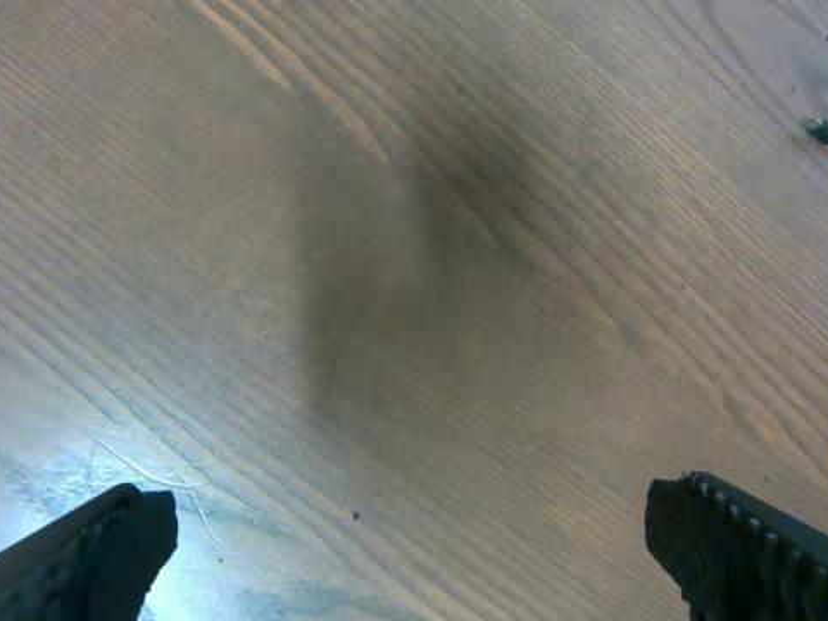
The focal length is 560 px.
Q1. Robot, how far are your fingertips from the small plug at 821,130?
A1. 0.430 m.

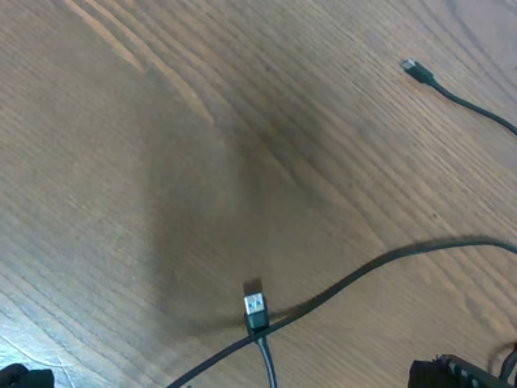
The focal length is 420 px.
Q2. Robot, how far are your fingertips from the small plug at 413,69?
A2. 0.346 m.

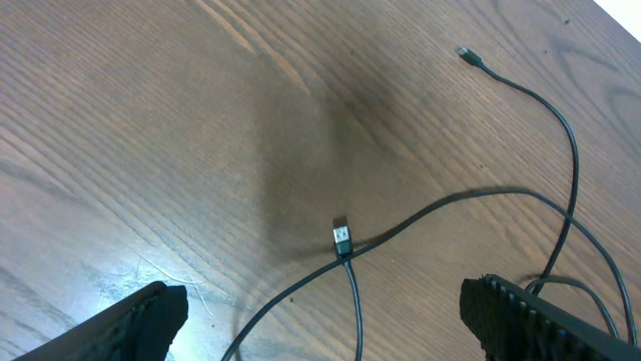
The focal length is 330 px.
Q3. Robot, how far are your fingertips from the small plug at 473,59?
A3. 0.346 m.

